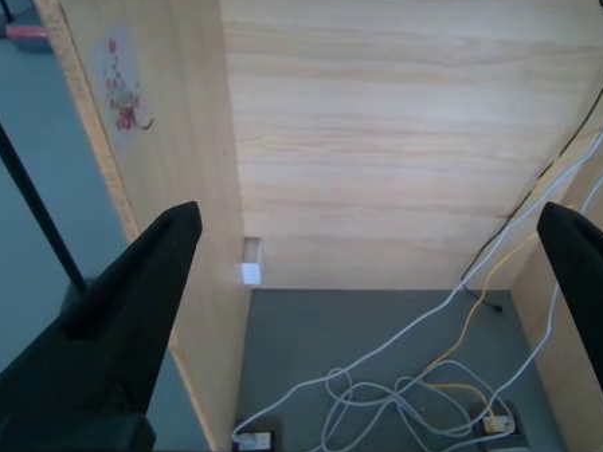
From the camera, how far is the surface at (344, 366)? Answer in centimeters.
106.9

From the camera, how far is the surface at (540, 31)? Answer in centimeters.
72.8

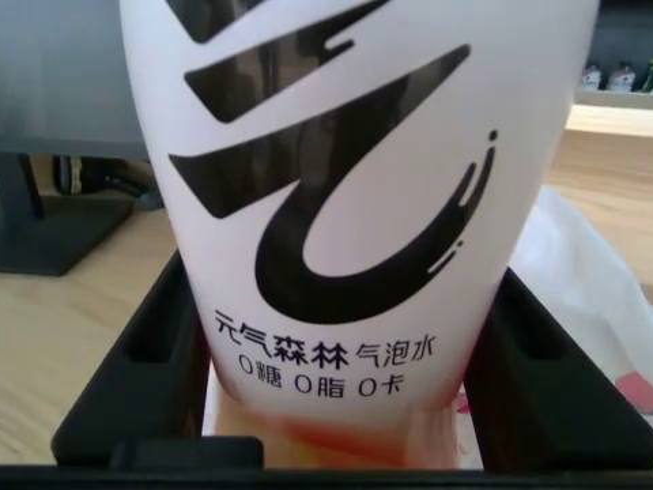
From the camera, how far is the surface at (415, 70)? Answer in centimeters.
5.1

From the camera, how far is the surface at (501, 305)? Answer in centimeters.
9.6

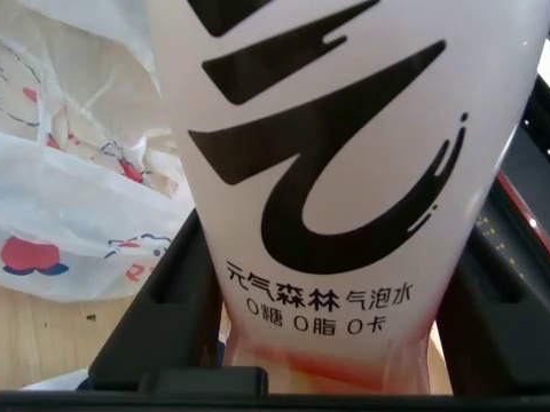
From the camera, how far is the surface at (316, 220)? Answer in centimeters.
6.3

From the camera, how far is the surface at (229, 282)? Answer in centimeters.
8.4

